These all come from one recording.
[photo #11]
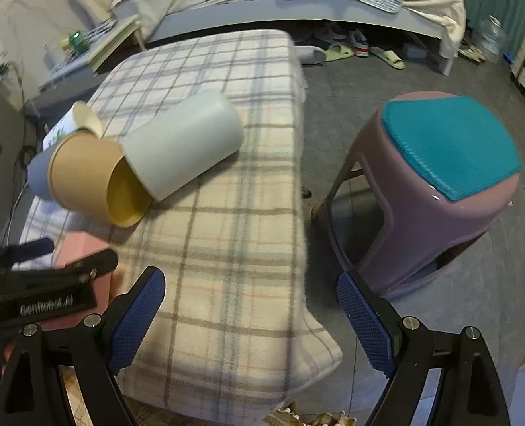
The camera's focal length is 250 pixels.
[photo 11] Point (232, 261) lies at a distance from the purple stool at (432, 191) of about 26 centimetres.
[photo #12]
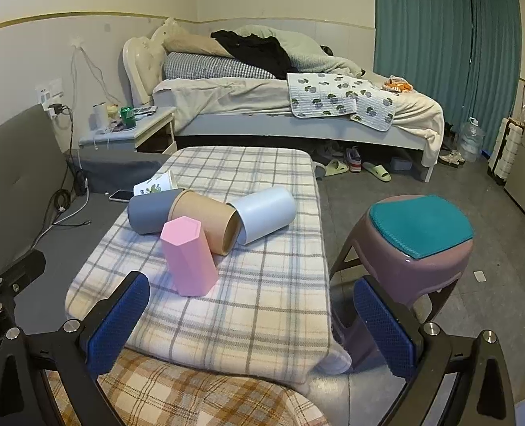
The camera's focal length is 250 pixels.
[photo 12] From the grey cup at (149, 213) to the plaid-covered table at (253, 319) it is 23 centimetres.
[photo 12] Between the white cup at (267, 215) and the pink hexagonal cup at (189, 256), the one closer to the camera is the pink hexagonal cup.
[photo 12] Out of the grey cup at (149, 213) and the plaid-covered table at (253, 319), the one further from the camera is the grey cup.
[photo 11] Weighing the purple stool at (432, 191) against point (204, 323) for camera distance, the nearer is point (204, 323).
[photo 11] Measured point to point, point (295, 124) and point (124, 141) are 18 centimetres apart.
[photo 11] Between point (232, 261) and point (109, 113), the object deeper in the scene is point (109, 113).
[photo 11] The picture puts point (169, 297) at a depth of 19 centimetres.
